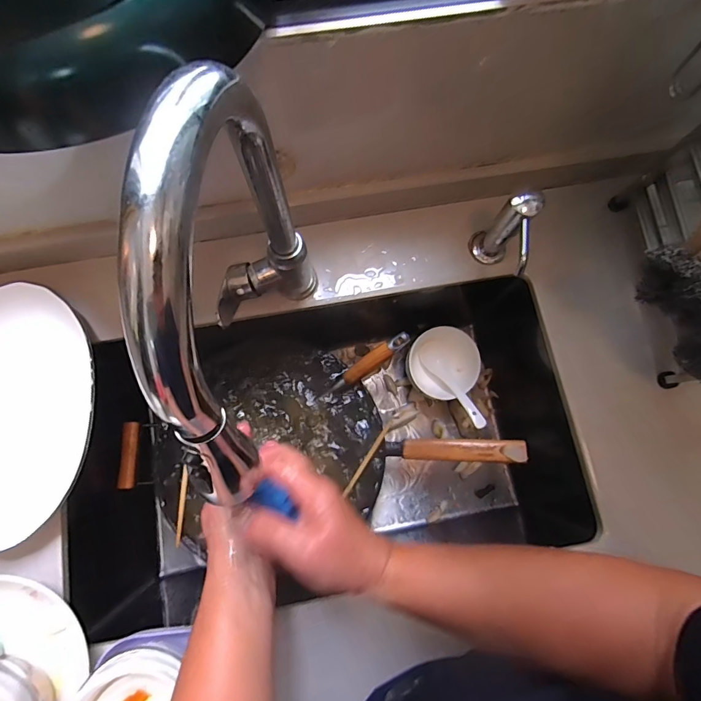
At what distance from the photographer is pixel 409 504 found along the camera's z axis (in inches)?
26.89

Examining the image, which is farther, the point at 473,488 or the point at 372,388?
the point at 372,388

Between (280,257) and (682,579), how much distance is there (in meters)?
0.433

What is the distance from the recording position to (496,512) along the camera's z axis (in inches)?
27.05

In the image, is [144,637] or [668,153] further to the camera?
[668,153]

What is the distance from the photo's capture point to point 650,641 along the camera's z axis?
266 mm

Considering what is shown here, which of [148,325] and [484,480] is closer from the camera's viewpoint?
[148,325]

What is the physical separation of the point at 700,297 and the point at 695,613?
0.816 feet

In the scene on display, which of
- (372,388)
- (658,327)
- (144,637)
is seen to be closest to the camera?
(144,637)

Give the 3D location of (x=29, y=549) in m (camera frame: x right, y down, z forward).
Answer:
(-0.368, 0.228, 0.460)

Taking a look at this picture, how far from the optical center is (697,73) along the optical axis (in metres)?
0.321

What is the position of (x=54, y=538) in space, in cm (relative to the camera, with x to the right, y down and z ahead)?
(-34.3, 21.8, 46.6)

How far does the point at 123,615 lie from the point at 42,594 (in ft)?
0.980

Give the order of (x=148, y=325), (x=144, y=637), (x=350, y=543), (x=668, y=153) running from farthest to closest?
(x=668, y=153)
(x=144, y=637)
(x=350, y=543)
(x=148, y=325)

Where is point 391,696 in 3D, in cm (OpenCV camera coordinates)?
(3.7, 30.6, 35.6)

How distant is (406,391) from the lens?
737 mm

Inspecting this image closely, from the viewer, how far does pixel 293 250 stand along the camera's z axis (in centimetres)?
42.4

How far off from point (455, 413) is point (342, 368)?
232 millimetres

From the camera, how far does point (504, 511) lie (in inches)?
27.11

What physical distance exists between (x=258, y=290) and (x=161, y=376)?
30.3 cm

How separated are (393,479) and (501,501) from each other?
0.617 ft

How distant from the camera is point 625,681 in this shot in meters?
0.265

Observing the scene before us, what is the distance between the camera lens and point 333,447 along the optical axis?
0.612m
